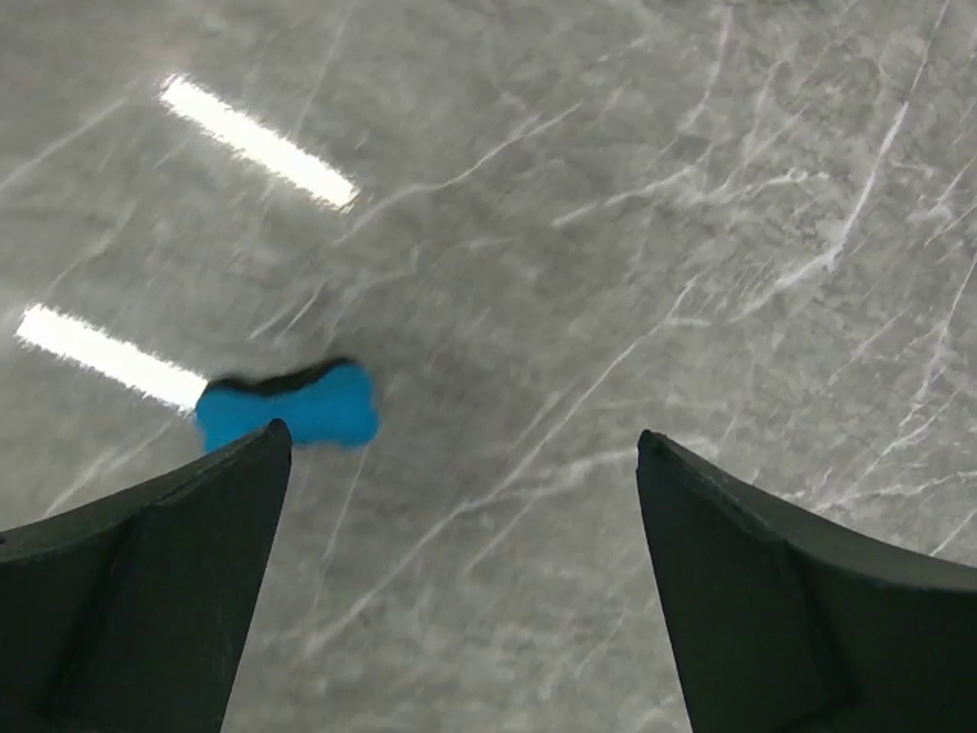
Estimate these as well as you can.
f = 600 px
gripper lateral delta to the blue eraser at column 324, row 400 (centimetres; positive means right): -6.4
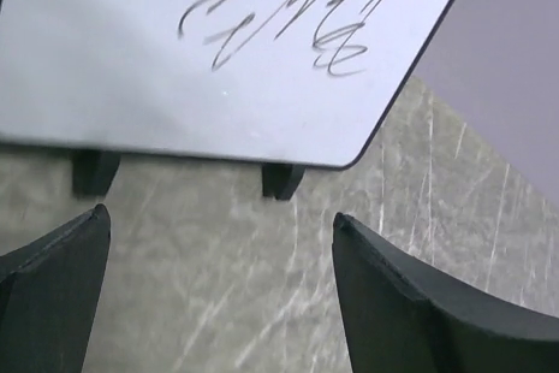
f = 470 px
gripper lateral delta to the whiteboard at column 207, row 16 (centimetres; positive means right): -1.2
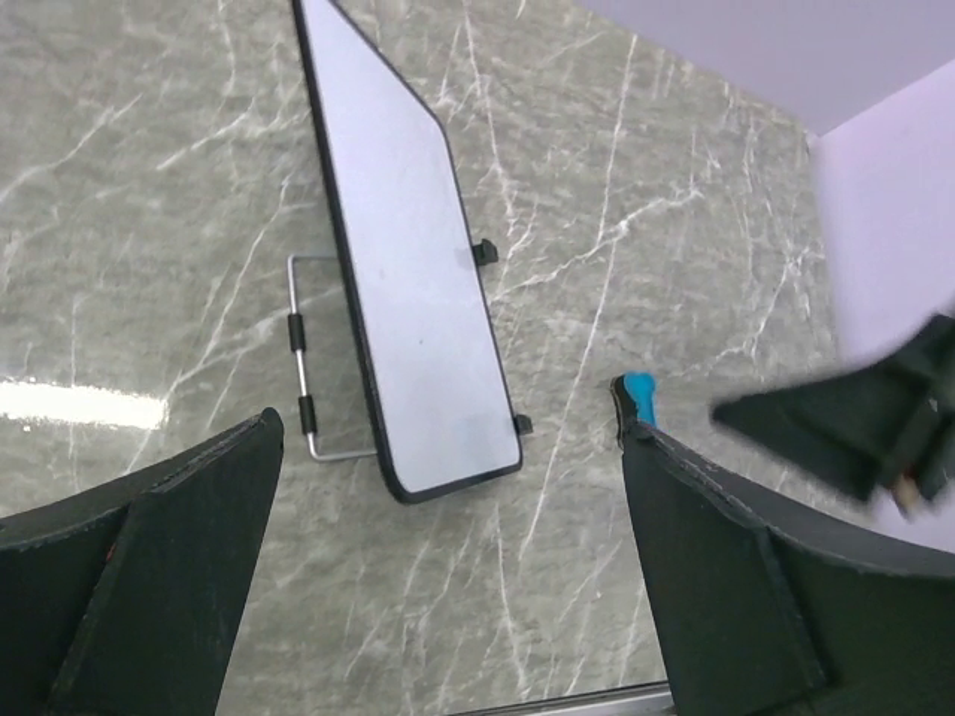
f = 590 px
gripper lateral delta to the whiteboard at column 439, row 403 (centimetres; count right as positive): -1.6
